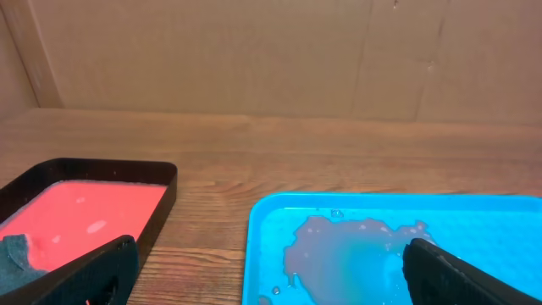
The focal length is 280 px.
- Describe the move, relative to the hand, that would put the fingertips at the light blue plate at pixel (313, 266). Report lengths in centimetres.
- Right 4.3 centimeters; down 15.4 centimeters; forward 13.0 centimeters.
